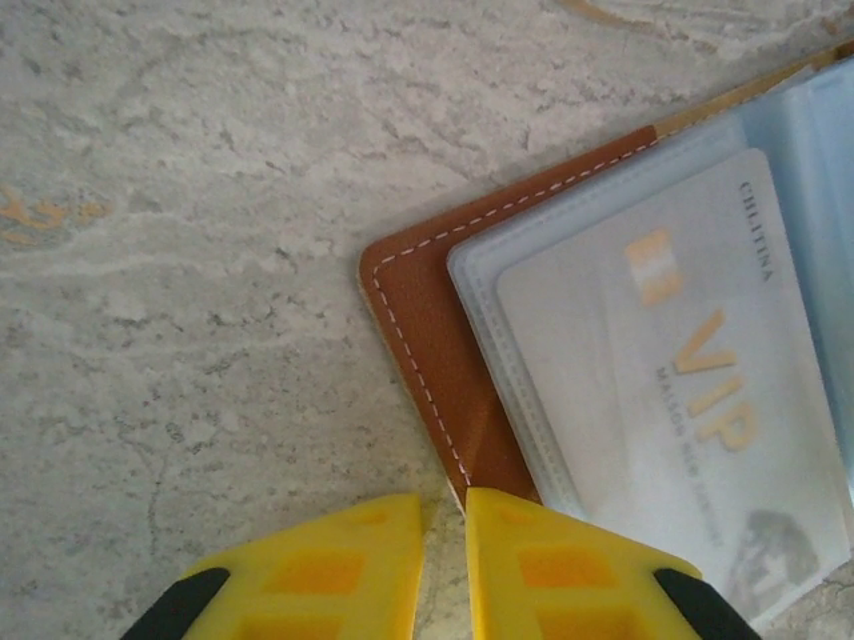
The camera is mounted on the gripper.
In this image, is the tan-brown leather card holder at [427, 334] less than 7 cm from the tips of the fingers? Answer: Yes.
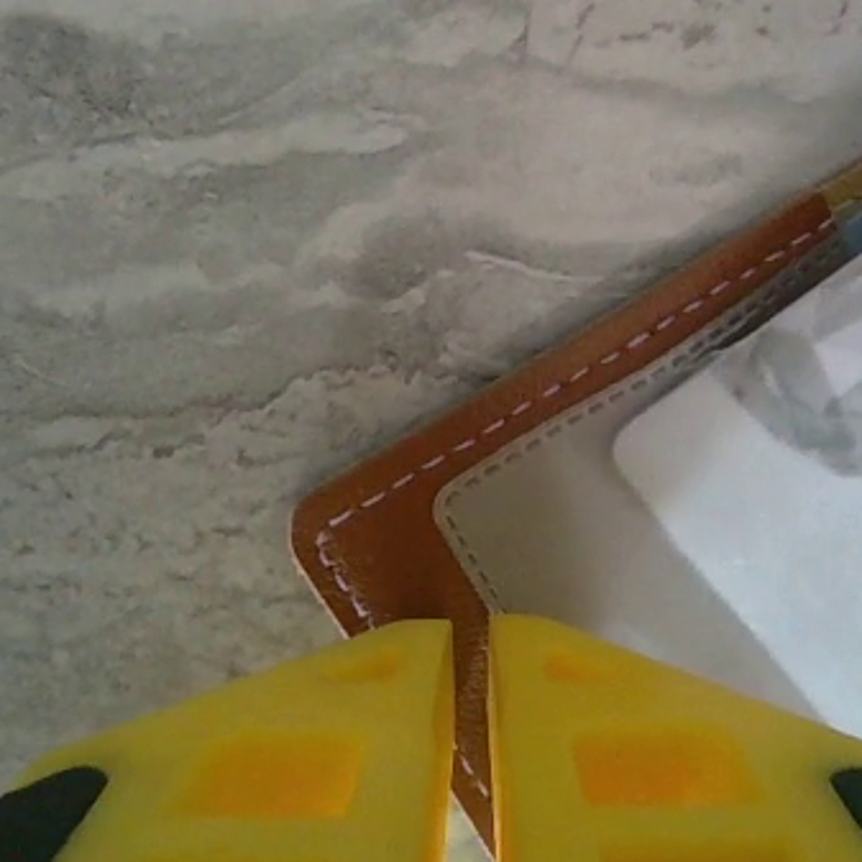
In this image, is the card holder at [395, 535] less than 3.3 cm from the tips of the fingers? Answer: Yes.
